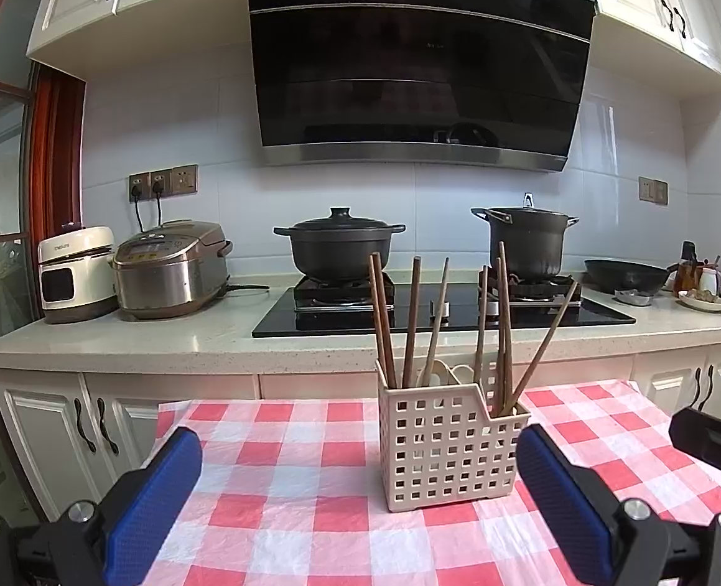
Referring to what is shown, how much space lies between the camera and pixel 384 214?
3.800 feet

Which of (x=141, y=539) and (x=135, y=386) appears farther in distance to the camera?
(x=135, y=386)

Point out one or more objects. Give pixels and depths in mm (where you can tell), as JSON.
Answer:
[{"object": "black glass hob", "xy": [442, 308]}, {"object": "cream perforated plastic utensil basket", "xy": [448, 442], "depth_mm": 338}, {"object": "red-and-white checked tablecloth", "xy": [336, 585], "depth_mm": 259}, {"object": "black lidded casserole pot", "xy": [339, 243], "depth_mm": 791}]

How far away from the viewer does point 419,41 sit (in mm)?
817

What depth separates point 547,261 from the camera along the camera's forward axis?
0.826 meters

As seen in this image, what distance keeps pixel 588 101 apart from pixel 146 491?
1544 millimetres

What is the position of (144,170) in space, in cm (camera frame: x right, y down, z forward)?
(-71.6, -42.3, 109.5)

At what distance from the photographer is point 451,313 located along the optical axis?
77.6 cm

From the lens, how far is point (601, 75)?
1069 millimetres

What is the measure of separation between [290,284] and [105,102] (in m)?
0.984

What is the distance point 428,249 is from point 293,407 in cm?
74.1

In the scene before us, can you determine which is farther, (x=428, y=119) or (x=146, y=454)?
(x=428, y=119)

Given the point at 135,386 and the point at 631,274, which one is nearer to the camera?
the point at 135,386

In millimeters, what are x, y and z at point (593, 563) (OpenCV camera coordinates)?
(52, 58, 57)

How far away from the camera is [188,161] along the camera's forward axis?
1099mm

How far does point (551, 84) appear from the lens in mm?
873

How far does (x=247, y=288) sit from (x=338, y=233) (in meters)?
0.455

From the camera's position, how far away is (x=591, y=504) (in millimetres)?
69
